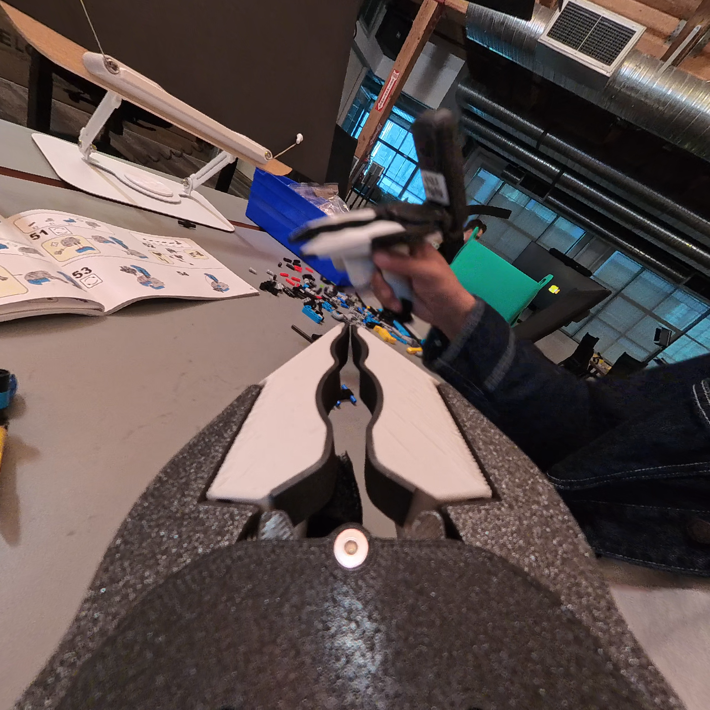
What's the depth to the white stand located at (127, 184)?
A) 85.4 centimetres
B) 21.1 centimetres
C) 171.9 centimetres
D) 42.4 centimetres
D
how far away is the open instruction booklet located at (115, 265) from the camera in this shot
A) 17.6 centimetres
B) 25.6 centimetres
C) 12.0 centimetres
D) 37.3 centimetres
B
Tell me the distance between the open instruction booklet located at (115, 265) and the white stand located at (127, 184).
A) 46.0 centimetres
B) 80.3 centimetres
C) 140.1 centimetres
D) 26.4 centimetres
D
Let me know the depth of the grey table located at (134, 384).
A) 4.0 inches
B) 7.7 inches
B
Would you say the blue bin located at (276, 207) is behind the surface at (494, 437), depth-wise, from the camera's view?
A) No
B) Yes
B
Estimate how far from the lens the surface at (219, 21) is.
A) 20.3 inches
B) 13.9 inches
B
